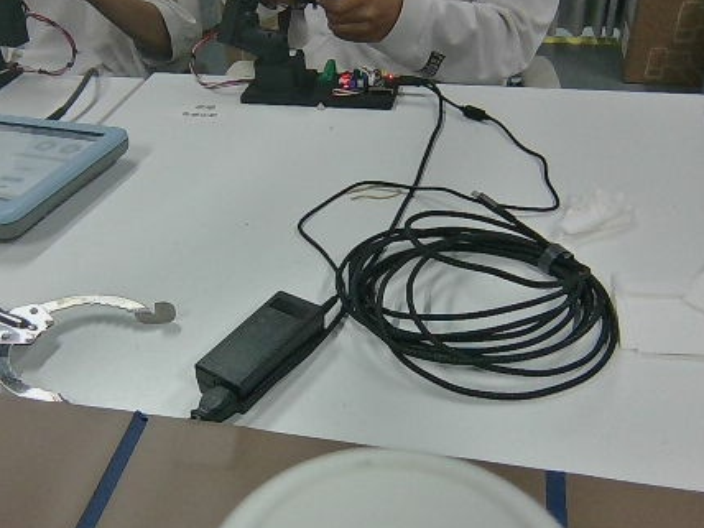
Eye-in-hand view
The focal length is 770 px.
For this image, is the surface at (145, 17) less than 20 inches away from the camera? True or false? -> False.
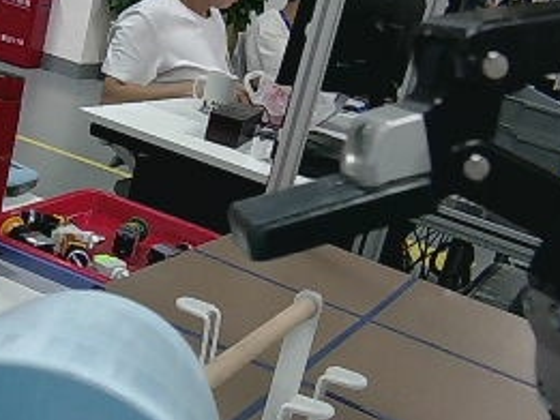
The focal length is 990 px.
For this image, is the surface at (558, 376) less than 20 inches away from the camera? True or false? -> True.
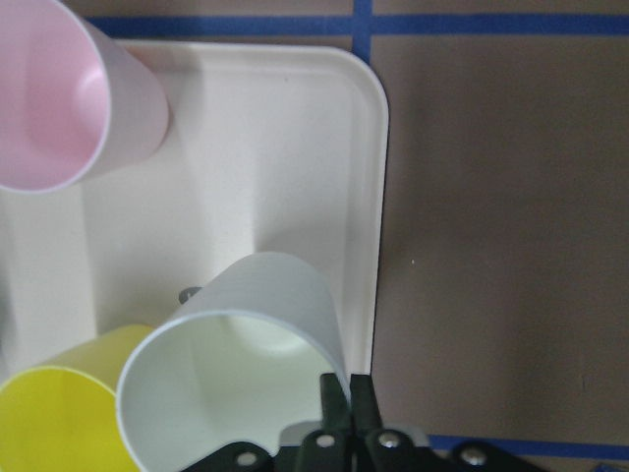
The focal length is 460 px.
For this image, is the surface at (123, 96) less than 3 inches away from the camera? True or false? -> False.
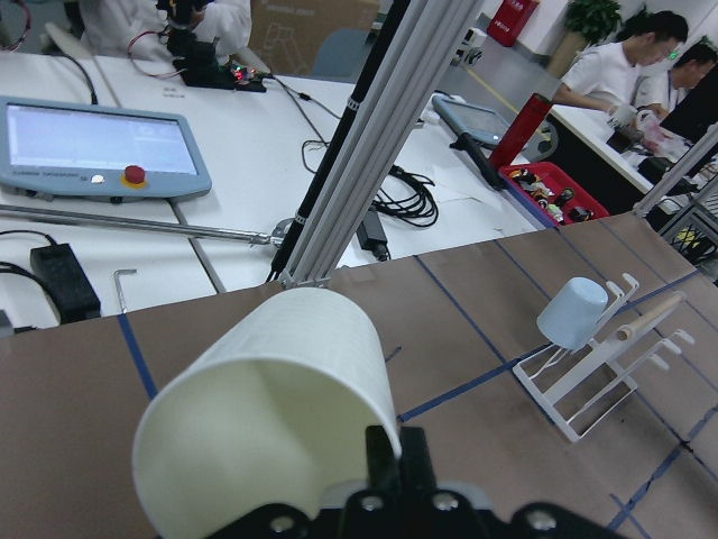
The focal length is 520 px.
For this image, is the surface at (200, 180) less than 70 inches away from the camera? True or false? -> True.
